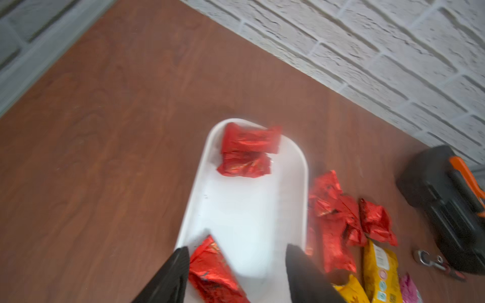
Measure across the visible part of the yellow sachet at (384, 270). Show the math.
Actual size: about 5.5 cm
Endpoints: (363, 272), (396, 270)
Size in the image = sqrt((396 - 363)^2 + (272 - 270)^2) = 33 px
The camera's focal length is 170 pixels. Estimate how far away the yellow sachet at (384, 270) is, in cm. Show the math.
Depth = focal length * actual size / size in the image = 170 * 5.5 / 33 = 28.3 cm
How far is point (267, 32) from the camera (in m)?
0.420
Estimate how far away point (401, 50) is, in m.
0.377
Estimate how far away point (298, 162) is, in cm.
28.9
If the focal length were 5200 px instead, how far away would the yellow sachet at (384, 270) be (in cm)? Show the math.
Depth = focal length * actual size / size in the image = 5200 * 5.5 / 33 = 866.7 cm
